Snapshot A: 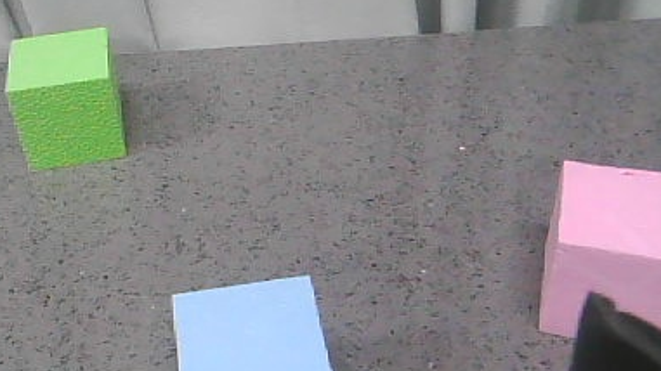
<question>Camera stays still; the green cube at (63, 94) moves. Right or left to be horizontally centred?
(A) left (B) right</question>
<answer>(B)</answer>
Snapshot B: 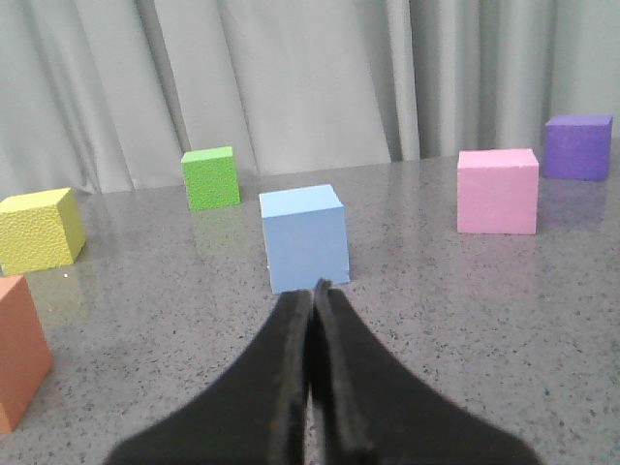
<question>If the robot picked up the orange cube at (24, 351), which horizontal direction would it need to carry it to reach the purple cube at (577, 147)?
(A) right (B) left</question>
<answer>(A)</answer>
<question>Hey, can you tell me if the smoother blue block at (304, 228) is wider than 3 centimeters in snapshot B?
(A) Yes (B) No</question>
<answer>(A)</answer>
